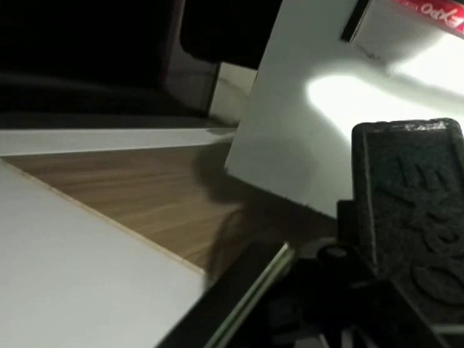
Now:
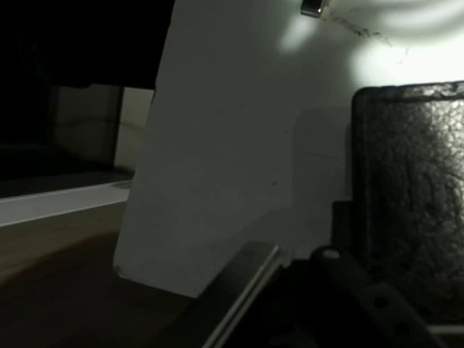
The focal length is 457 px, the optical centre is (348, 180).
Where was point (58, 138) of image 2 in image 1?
[168, 86]
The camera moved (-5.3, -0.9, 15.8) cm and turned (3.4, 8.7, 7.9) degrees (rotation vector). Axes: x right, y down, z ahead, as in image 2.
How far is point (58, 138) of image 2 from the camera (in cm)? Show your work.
Match in image 1: (168, 86)
Lens distortion: small
Corrected for the turn = (168, 86) rotated by (-3.4, -8.7, -7.9) degrees = (74, 140)
Parallax in x = 74 - 58 = 16 px
Pixels from centre = 74 - 348 = -274 px
Depth = (focal length * move right - pixels from centre * move ahead) / parallax = (457 * (-5.3) - (-274) * 15.8) / 16 = (-2422.1 - (-4329.2)) / 16 = 1907.1 / 16 = 119.2 cm
